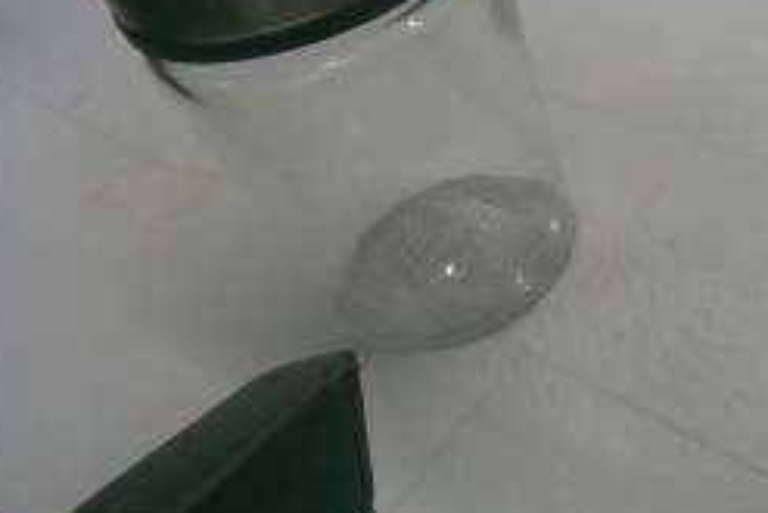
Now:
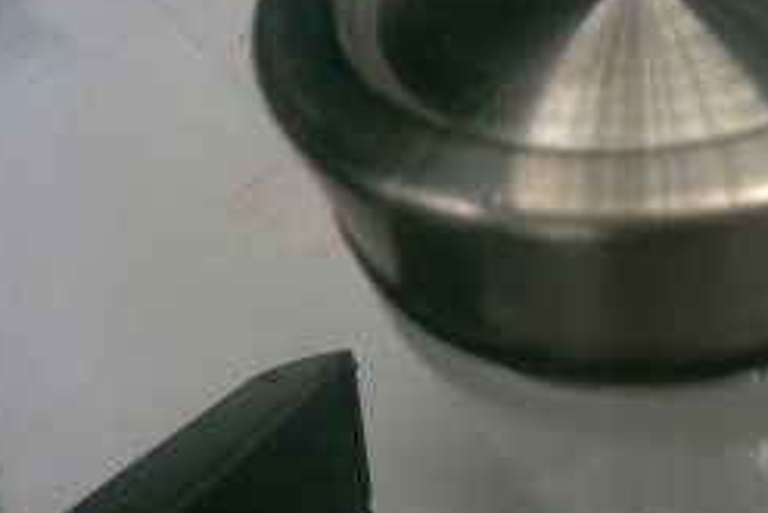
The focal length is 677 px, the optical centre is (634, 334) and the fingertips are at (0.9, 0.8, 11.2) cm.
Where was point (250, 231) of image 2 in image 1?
[111, 218]
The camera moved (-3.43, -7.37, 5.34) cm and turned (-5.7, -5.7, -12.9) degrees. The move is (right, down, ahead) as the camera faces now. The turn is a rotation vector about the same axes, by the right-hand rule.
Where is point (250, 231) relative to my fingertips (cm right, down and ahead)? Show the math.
Match in image 1: (111, 218)
Lens distortion: small
Without the rotation = (111, 218) rotated by (5.7, 5.7, 12.9) degrees = (241, 54)
Shift in y = 54 - 231 = -177 px
Pixels from centre = 54 - 334 = -280 px
Depth = (focal length · move down - pixels from centre · move ahead) / shift = (677 · (-7.37) - (-280) · 5.34) / (-177) = (-4989.49 - (-1495.2)) / (-177) = -3494.29 / (-177) = 19.7 cm
Right of the camera = (x - centre x) · depth / focal length = (250 - 634) · 19.7 / 677 = -11.2 cm
Down from the camera = (y - centre y) · depth / focal length = (231 - 334) · 19.7 / 677 = -3.0 cm
Offset = (right, down, depth) - fingertips = (-11.2, -3.0, 19.7) - (0.9, 0.8, 11.2) = (-12.1, -3.8, 8.5) cm
Would closing now pinch that exact spot? no
